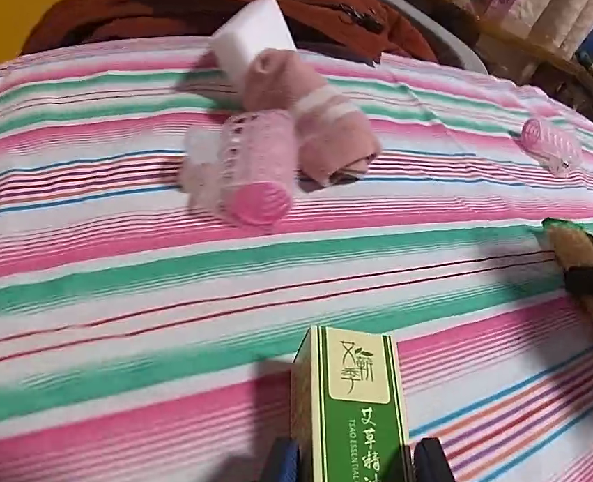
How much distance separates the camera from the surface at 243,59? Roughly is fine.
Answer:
Around 252 mm.
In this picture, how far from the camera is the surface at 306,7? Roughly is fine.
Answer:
Around 358 mm.
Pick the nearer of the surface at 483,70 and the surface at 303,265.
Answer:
The surface at 303,265.
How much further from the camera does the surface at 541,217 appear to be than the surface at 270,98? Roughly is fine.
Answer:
Around 64 mm.
